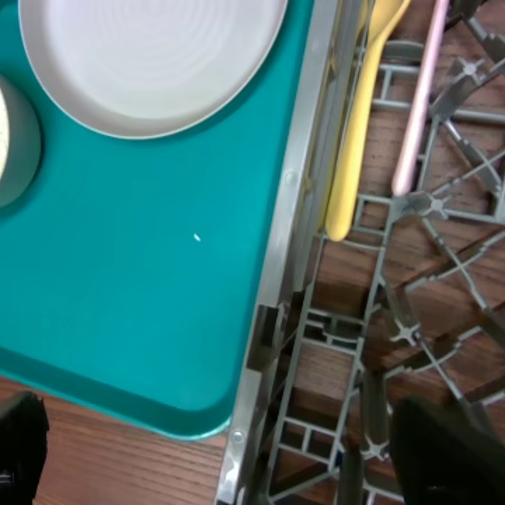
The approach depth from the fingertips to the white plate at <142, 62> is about twenty-six centimetres.
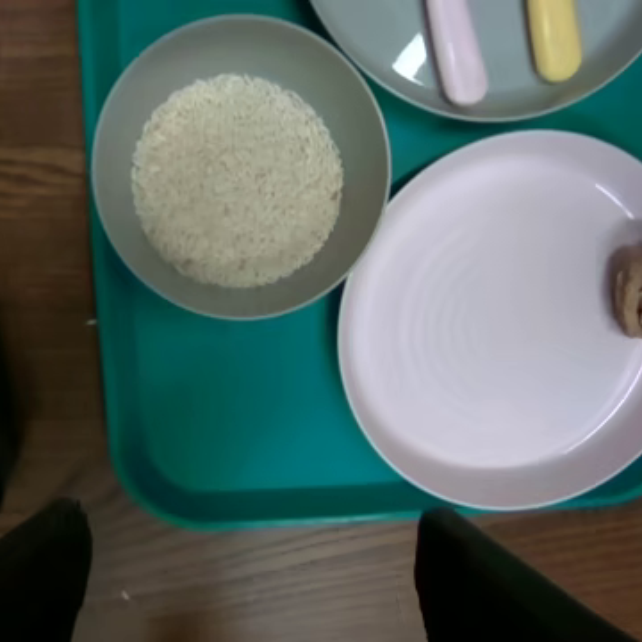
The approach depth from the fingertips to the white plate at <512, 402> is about eighteen centimetres.
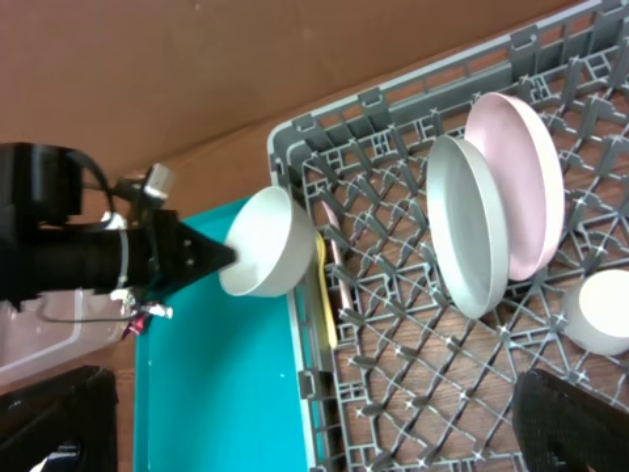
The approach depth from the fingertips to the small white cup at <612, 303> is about twenty-three centimetres.
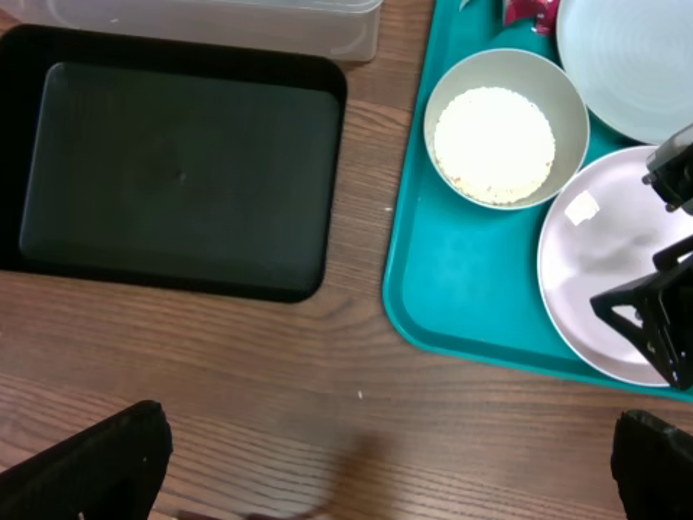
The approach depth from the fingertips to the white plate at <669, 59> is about thirty-five centimetres.
